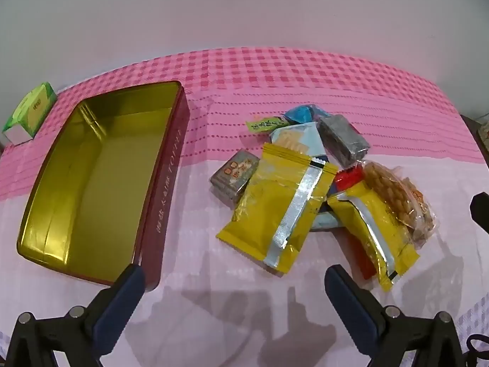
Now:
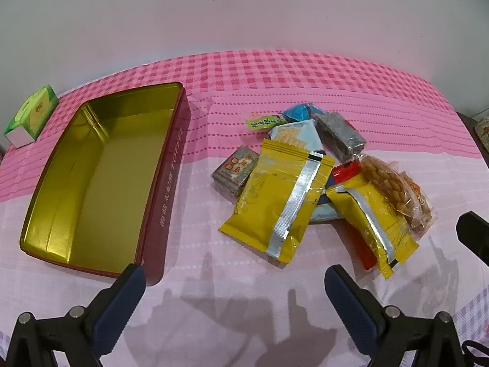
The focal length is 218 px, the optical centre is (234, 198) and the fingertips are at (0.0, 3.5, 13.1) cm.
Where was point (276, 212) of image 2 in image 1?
[276, 221]
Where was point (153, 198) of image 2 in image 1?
[150, 202]
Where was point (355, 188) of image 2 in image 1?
[358, 196]
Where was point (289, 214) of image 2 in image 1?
[289, 223]
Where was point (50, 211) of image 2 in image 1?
[47, 212]
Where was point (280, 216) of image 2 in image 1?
[279, 225]
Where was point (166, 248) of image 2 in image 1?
[162, 255]
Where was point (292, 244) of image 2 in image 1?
[291, 253]
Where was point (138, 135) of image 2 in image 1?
[135, 135]
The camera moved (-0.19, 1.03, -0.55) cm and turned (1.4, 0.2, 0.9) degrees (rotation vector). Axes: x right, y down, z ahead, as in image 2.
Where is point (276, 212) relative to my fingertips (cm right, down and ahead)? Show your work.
Same point in image 1: (276, 221)
Lens distortion: small
Corrected for the turn = (276, 221) rotated by (-1.4, -0.2, -0.9) degrees = (276, 226)
Shift in y = 226 − 212 = 14 px
Pixels from centre = 226 − 198 = 28 px
Depth = (focal length × move down − pixels from centre × move ahead) ÷ shift = (218 × 1.03 − 28 × (-0.55)) ÷ 14 = (224.54 − (-15.4)) ÷ 14 = 239.94 ÷ 14 = 17.1 cm
Right of the camera = (x − centre x) × depth ÷ focal length = (276 − 234) × 17.1 ÷ 218 = 3.3 cm
Down from the camera = (y − centre y) × depth ÷ focal length = (212 − 198) × 17.1 ÷ 218 = 1.1 cm
Offset = (right, down, depth) − fingertips = (3.3, 1.1, 17.1) − (0.0, 3.5, 13.1) = (3.3, -2.4, 4.0) cm
If I closed now, would that point be between the fingertips? no
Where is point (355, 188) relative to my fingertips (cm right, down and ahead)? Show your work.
Same point in image 1: (358, 196)
Lens distortion: too large to triangulate
Depth ≈ 17.9 cm
Right of the camera ≈ 11.2 cm
Down from the camera ≈ -1.0 cm
Offset = (right, down, depth) − fingertips = (11.2, -1.0, 17.9) − (0.0, 3.5, 13.1) = (11.2, -4.5, 4.8) cm
If I closed now, would that point be between the fingertips? no
